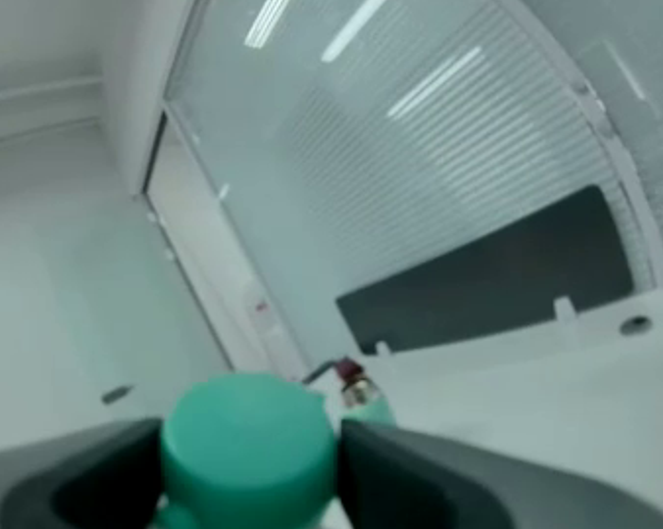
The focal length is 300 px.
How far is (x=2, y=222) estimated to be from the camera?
1334 millimetres

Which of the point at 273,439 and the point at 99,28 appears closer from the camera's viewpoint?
the point at 273,439

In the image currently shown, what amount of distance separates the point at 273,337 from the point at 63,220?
204.4cm

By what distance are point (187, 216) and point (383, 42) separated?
2439mm

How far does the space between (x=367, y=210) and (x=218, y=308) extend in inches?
79.01

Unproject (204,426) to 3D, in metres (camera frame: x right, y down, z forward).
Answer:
(-0.035, 0.049, 0.074)

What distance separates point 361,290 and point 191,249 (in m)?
2.075

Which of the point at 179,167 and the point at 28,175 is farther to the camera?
the point at 179,167

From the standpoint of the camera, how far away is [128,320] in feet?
5.529

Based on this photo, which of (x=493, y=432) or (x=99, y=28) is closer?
(x=493, y=432)

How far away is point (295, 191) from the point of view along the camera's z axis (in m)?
1.058

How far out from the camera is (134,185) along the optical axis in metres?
1.994

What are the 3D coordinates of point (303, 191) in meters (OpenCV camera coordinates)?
(-0.095, -0.262, 1.039)

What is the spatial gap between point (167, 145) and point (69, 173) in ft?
3.756

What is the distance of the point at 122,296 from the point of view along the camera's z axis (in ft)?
5.617

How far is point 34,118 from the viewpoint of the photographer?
1645mm

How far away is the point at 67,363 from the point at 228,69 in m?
1.984

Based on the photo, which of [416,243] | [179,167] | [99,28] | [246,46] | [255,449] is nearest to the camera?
[255,449]

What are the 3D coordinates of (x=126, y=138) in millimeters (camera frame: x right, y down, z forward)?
(-1548, -1048, 1847)

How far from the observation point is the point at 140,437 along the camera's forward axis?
0.063 m

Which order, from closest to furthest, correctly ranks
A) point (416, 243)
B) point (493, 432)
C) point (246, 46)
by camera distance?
point (493, 432), point (416, 243), point (246, 46)

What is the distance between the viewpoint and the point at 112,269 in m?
1.728

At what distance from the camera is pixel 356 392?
386mm
